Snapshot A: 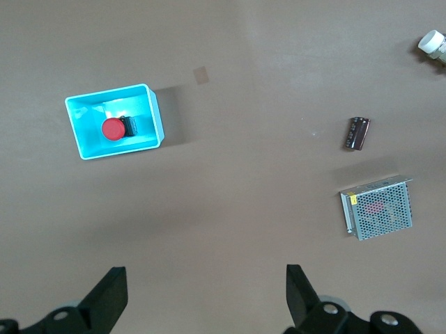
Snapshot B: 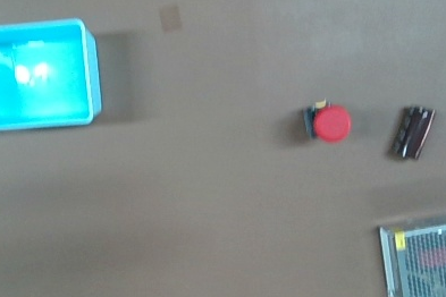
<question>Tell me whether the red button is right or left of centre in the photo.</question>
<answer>right</answer>
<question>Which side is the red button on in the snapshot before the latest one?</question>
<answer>left</answer>
